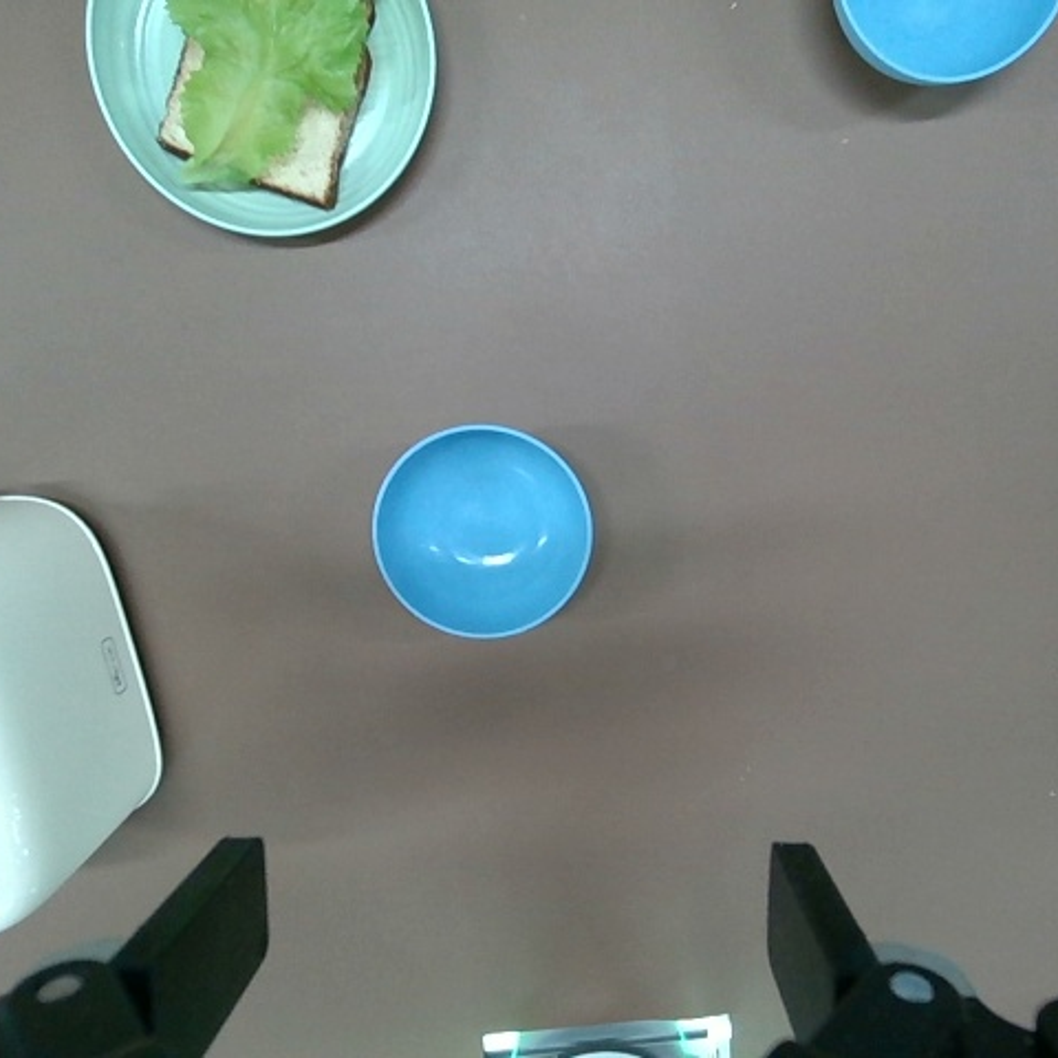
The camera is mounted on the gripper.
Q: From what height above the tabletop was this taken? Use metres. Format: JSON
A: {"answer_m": 0.568}
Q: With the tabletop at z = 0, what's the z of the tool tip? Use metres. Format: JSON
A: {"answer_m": 0.421}
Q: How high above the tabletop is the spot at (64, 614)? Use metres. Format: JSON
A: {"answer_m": 0.072}
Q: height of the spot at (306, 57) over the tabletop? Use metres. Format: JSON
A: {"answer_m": 0.036}
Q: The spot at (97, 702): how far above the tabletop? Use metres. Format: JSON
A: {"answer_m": 0.070}
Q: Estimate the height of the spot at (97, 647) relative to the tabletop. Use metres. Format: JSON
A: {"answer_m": 0.052}
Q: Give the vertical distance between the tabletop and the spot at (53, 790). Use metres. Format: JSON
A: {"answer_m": 0.133}
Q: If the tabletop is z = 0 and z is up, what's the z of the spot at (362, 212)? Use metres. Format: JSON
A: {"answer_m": 0.000}
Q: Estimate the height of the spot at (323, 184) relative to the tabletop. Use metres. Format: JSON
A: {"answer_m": 0.019}
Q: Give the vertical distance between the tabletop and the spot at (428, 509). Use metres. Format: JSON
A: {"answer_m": 0.018}
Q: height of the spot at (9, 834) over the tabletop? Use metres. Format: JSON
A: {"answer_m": 0.161}
